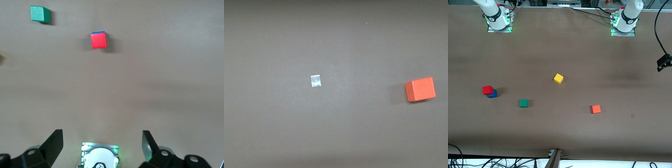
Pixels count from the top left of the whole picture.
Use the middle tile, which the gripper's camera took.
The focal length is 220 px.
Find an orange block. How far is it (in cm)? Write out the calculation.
Pixel: (420, 89)
Opposite edges: (418, 79), (422, 100)
Apparent span = sqrt((422 - 418)^2 + (100 - 79)^2) = 21 px
Real span ≈ 5.1 cm
Distance from the camera = focal length * real span / apparent span = 220 * 5.1 / 21 = 53.4 cm
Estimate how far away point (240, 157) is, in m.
0.581
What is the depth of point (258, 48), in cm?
56.7
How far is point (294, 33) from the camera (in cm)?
56.2
